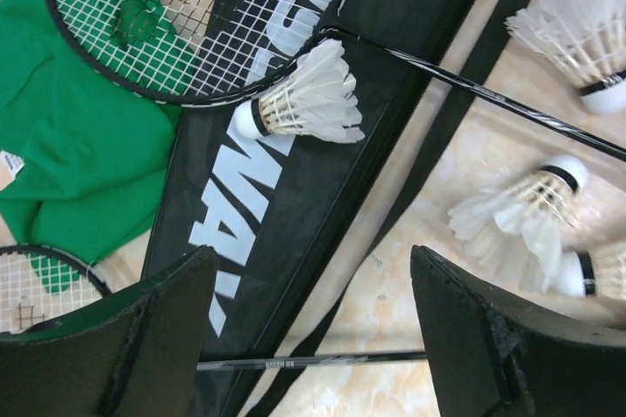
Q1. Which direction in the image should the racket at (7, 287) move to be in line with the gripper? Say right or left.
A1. right

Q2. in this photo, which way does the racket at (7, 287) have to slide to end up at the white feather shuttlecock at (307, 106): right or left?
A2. right

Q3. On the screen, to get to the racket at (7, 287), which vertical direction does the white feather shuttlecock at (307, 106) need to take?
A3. down

